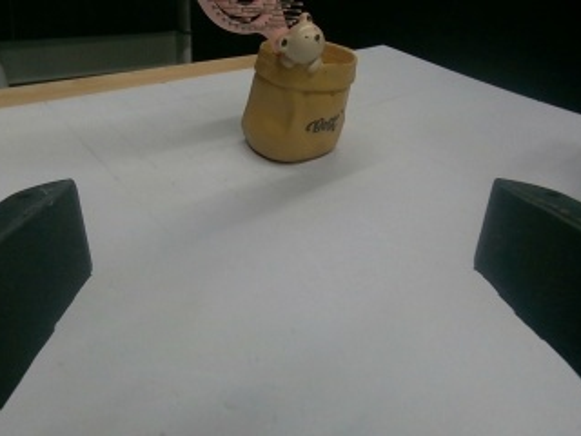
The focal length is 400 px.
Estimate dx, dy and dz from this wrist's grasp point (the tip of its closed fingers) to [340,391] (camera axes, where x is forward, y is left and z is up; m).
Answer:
(0.062, -0.024, -0.079)

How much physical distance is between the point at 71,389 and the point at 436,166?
31.7 centimetres

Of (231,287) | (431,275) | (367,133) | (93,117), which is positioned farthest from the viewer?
(367,133)

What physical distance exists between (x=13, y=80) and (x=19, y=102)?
1287mm

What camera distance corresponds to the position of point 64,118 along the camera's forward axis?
323 millimetres

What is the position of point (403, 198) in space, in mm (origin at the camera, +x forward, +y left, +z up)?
(302, -85, 14)

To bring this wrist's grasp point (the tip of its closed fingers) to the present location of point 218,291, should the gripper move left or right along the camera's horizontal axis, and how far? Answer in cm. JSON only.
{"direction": "left", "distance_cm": 3.4}

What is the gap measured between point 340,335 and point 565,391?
0.105 meters

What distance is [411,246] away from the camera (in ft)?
0.848

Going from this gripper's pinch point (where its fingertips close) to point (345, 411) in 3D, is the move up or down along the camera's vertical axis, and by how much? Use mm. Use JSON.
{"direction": "down", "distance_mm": 84}

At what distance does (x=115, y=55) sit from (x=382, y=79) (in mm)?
1383

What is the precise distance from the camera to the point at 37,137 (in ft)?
0.963

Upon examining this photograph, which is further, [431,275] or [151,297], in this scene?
[431,275]

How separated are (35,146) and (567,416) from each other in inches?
14.08

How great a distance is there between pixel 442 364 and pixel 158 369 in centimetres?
13.0

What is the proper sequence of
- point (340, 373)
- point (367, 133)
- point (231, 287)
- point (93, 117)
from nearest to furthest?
point (340, 373) < point (231, 287) < point (93, 117) < point (367, 133)

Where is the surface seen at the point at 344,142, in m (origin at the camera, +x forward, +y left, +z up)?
(0.363, -0.048, 0.069)

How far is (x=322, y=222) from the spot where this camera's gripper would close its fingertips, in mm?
157

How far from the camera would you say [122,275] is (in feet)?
0.653

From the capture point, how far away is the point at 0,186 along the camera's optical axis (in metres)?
0.239

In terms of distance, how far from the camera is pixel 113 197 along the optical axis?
24.9 centimetres

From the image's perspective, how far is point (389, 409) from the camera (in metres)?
0.167

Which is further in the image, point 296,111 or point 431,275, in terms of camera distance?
point 296,111

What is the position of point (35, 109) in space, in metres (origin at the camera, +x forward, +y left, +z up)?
(0.329, 0.224, 0.095)

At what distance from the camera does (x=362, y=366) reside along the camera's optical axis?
0.595ft

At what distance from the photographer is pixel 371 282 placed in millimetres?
225

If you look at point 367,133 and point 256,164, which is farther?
point 367,133
